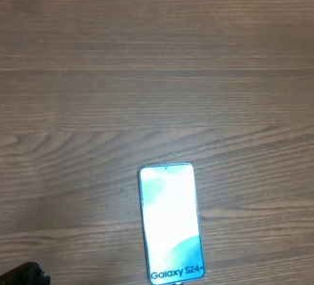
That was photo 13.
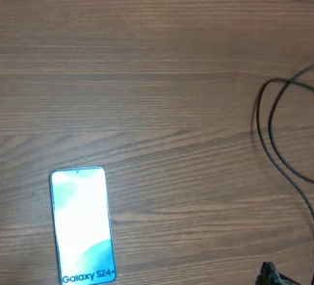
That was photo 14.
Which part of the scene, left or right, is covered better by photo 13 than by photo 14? left
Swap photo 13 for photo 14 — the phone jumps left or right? left
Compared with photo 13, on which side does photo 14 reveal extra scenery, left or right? right
